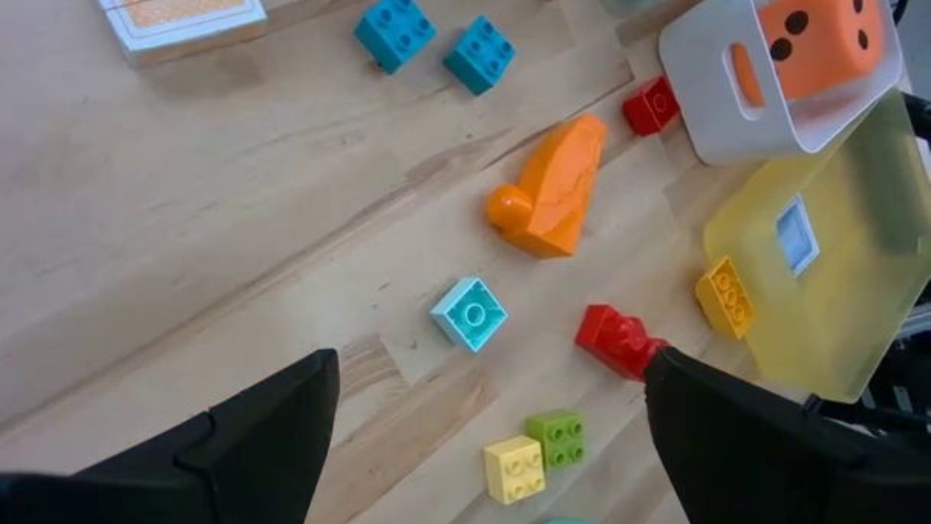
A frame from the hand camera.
Between the red block at (613,337) and the cyan block at (469,314), which would min() with key set to pixel x return, the cyan block at (469,314) or the red block at (613,337)?
the cyan block
In top-left-origin pixel coordinates, is the y of the light blue block at (483,52) minus the y of the red block at (613,337) positive or negative?
negative
Which is safer from a crop that removes the top part of the photo, the cyan block at (469,314) or the light blue block at (483,52)?
the cyan block
